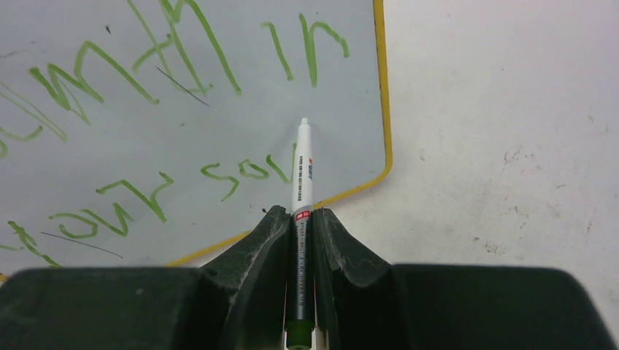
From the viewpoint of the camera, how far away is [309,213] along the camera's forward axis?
13.7cm

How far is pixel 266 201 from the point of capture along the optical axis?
0.25 metres

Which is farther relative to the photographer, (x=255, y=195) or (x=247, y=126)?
(x=255, y=195)

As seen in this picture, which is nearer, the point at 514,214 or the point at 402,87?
the point at 514,214

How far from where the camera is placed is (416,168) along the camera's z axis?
301mm

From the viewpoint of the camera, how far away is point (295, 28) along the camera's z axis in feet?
0.55

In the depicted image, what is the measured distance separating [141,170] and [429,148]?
24.9 cm

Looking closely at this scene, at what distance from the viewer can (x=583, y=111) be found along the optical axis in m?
0.31

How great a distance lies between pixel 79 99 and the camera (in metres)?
0.16

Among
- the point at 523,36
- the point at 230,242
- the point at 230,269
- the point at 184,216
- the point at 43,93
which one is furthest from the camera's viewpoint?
the point at 523,36

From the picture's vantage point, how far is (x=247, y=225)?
25.9 centimetres

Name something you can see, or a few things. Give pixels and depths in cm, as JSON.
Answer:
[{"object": "marker", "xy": [302, 164], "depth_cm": 16.2}]

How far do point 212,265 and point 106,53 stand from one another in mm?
129

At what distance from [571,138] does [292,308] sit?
338mm

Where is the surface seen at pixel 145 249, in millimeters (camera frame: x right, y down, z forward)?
(-125, 58, 243)

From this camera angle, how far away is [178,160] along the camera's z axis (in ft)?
0.66

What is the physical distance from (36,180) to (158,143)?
7.1cm

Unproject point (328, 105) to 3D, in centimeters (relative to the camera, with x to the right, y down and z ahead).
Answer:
(1.4, -4.5, 20.7)
